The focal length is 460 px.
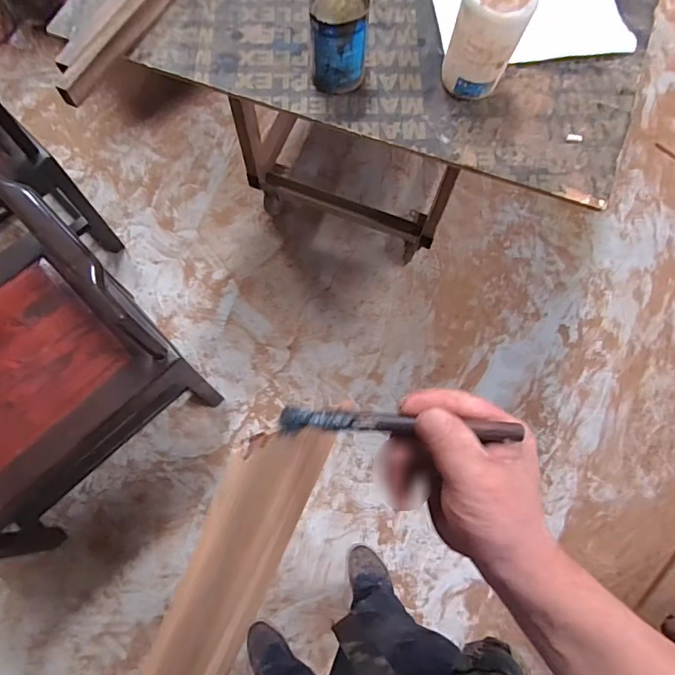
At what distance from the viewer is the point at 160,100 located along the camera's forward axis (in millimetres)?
1630

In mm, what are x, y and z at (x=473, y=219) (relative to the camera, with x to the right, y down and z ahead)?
(442, -383, 1527)

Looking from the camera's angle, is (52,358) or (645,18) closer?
(645,18)

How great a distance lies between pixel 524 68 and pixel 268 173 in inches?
32.23

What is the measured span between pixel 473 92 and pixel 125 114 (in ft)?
4.619

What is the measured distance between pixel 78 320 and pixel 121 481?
1.756 ft

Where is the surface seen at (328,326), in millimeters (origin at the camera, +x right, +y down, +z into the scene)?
(-29, -32, 1419)

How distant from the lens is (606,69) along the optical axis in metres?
0.722

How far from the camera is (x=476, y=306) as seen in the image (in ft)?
4.713

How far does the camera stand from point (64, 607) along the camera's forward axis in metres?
1.126

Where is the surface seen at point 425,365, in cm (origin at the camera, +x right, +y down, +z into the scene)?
(26.1, 8.6, 138.2)

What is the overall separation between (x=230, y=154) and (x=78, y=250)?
0.950 meters

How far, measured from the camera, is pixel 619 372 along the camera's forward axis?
1.383 meters

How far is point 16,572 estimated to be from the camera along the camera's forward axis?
3.796 ft

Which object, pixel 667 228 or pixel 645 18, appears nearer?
pixel 645 18

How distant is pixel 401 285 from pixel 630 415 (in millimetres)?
761

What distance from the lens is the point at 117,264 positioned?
1.477m

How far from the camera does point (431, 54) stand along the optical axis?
744mm

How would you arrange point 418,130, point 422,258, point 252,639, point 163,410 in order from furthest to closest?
point 422,258
point 163,410
point 252,639
point 418,130

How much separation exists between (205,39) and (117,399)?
0.681 metres

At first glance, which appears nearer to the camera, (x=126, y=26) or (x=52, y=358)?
(x=126, y=26)

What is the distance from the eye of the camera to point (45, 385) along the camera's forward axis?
95.5 cm

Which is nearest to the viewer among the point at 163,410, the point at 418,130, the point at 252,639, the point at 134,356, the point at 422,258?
the point at 418,130
